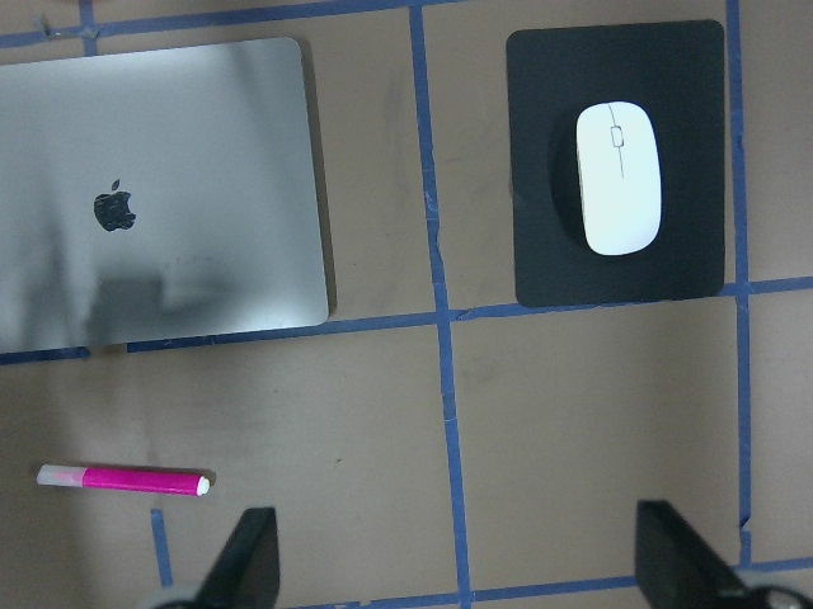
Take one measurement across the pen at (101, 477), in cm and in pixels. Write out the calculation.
Actual size ≈ 14.0 cm
Opposite edges: (38, 473), (209, 485)
Size in the image = √((209 − 38)² + (485 − 473)²) = 171 px
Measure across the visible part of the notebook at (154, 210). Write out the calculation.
Actual size ≈ 21.3 cm
Opposite edges: (139, 52), (166, 337)
Size in the image = √((166 − 139)² + (337 − 52)²) = 286 px
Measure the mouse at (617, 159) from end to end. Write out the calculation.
Actual size ≈ 11.1 cm
Opposite edges: (613, 102), (626, 253)
Size in the image = √((626 − 613)² + (253 − 102)²) = 152 px
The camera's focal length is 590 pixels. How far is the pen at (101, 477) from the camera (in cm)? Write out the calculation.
Distance from the camera = focal length × actual size / size in the image = 590 × 14.0 / 171 = 48.3 cm
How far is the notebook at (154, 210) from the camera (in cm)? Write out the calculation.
Distance from the camera = focal length × actual size / size in the image = 590 × 21.3 / 286 = 43.9 cm
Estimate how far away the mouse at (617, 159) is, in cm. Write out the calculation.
Distance from the camera = focal length × actual size / size in the image = 590 × 11.1 / 152 = 43.1 cm
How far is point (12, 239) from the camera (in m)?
0.446
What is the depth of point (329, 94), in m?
0.442
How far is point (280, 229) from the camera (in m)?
0.449
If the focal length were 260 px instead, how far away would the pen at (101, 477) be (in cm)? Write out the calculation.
Distance from the camera = focal length × actual size / size in the image = 260 × 14.0 / 171 = 21.3 cm
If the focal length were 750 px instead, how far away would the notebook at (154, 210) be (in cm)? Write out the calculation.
Distance from the camera = focal length × actual size / size in the image = 750 × 21.3 / 286 = 55.9 cm
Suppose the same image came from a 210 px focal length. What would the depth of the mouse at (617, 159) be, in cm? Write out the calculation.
Distance from the camera = focal length × actual size / size in the image = 210 × 11.1 / 152 = 15.3 cm
